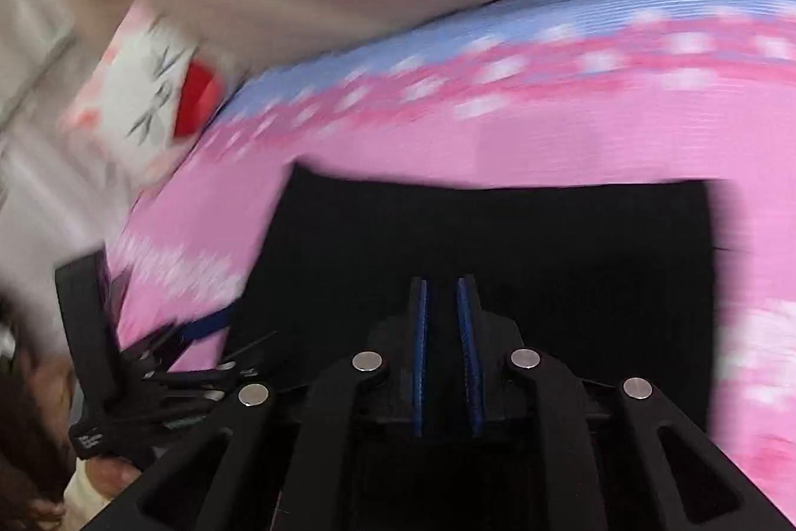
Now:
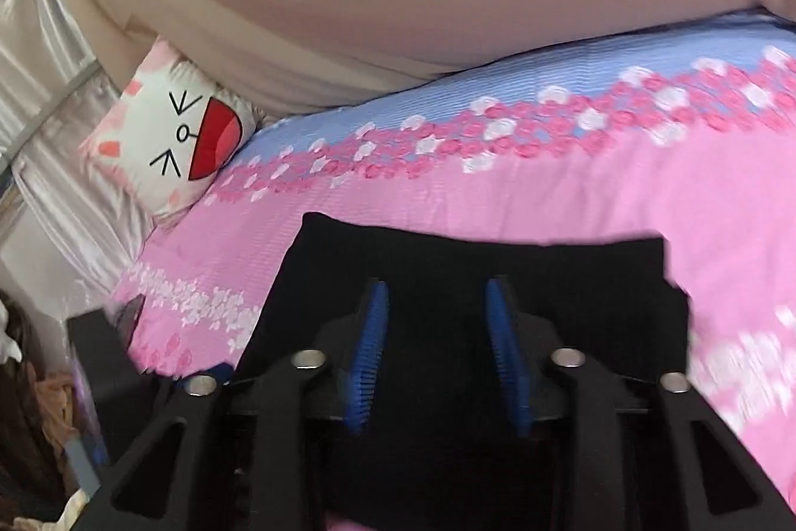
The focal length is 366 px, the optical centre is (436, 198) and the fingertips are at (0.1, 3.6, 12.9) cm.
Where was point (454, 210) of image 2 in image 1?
[457, 156]
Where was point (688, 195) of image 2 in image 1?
[708, 145]
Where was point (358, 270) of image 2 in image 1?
[351, 228]
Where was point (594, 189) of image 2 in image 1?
[608, 135]
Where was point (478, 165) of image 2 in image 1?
[481, 108]
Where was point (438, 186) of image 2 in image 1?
[438, 132]
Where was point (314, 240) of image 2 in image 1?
[303, 196]
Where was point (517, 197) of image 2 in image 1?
[526, 141]
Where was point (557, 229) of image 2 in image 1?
[571, 175]
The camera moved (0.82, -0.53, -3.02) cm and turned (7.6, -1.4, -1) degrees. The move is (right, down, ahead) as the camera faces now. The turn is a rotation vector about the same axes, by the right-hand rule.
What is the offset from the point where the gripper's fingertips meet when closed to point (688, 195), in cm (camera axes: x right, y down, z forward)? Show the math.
Same point in image 1: (708, 145)
Lens distortion: too large to triangulate
Estimated depth ≈ 23.2 cm
Right of the camera ≈ 19.3 cm
Down from the camera ≈ -0.2 cm
Offset = (right, down, depth) − fingertips = (19.3, -0.2, 23.2) − (0.1, 3.6, 12.9) = (19.2, -3.8, 10.3) cm
Is that point where the fingertips would close? no
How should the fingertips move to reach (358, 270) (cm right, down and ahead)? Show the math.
Same point in image 1: (351, 228)
Lens distortion: small
With the camera's turn undone = (351, 228) rotated by (-7.6, 1.4, 1) degrees = (358, 276)
Parallax in y = 276 − 270 = 6 px, too small to triangulate
Estimated depth ≈ 25.8 cm
Right of the camera ≈ -5.7 cm
Down from the camera ≈ 5.2 cm
Offset = (right, down, depth) − fingertips = (-5.7, 5.2, 25.8) − (0.1, 3.6, 12.9) = (-5.8, 1.6, 12.9) cm
Is that point where the fingertips would close? no
